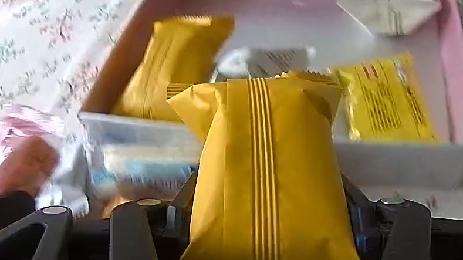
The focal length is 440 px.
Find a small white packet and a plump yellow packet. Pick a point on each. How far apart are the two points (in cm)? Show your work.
Small white packet: at (264, 60), depth ≈ 27.4 cm
Plump yellow packet: at (267, 169), depth ≈ 10.6 cm
Gap in the image plane ≈ 3.4 cm
Depth gap = 27.4 - 10.6 = 16.8 cm
Straight-line distance = √(gap in the image plane² + depth gap²) = √(3.4² + 16.8²) = 17.1 cm
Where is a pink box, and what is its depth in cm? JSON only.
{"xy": [461, 63], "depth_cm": 27.3}
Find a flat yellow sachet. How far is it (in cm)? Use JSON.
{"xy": [388, 101], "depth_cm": 27.5}
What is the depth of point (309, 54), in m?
0.301
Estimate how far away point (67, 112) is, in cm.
34.3
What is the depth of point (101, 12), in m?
0.435
